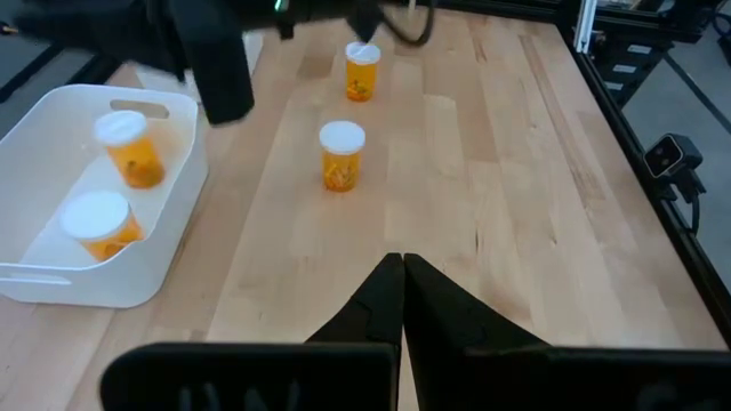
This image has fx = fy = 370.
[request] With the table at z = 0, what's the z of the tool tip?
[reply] The tips are 21.4cm up.
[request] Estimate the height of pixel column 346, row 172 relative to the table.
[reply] It's 3.0cm up.
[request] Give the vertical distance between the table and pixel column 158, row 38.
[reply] It's 19.6cm up.
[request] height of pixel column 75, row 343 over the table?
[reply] Its height is 0.0cm.
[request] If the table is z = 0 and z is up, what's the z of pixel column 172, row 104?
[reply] It's 7.0cm up.
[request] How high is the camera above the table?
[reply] The camera is at 31.0cm.
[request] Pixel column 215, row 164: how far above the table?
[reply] Its height is 0.0cm.
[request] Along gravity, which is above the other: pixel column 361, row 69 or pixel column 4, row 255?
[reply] It's pixel column 361, row 69.
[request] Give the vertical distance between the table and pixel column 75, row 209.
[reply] It's 7.3cm up.
